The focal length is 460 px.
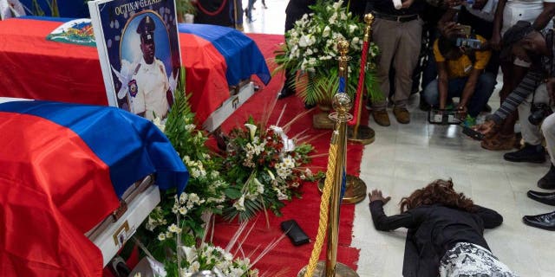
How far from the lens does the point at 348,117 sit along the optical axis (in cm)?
213

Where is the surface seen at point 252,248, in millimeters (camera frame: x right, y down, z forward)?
(-157, 704, 2930)

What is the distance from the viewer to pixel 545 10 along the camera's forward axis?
3936 mm

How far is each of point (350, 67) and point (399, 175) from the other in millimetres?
1097

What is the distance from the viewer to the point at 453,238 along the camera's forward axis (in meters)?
2.55

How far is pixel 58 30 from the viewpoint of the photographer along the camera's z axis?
146 inches

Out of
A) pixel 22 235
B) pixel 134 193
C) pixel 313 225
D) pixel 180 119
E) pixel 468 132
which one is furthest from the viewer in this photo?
pixel 468 132

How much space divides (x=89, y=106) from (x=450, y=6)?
3699 millimetres

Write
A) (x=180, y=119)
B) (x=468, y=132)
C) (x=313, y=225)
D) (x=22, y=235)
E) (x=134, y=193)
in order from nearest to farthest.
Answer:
(x=22, y=235) → (x=134, y=193) → (x=180, y=119) → (x=313, y=225) → (x=468, y=132)

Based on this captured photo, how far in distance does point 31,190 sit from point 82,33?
2.33m

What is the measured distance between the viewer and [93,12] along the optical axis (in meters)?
2.07

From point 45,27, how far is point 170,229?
2601 millimetres

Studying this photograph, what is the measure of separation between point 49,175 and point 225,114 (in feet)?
6.64

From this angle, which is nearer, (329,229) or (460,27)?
(329,229)

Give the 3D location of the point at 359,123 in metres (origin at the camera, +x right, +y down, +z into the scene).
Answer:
(0.83, -0.15, 4.65)

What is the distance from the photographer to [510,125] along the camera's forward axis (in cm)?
420

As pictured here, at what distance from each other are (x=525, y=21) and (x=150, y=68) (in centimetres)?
334

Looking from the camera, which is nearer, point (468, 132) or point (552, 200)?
point (552, 200)

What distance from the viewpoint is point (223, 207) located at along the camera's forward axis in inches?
119

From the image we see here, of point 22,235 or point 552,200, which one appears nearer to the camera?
point 22,235

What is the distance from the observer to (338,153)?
2.18 m

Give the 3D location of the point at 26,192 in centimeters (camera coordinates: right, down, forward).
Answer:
(-89, 19, 163)

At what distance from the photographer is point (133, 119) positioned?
7.04 feet
